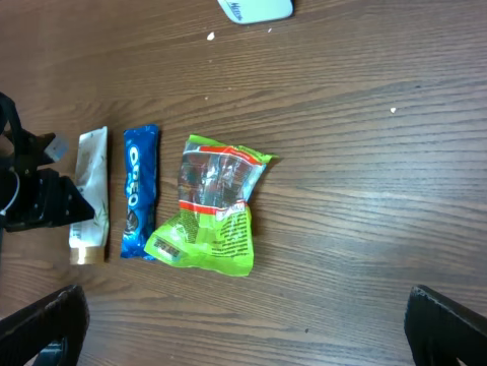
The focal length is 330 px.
Checking the green crinkled plastic snack bag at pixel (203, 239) against the blue Oreo pack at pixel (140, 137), the one nearer my gripper is the green crinkled plastic snack bag.
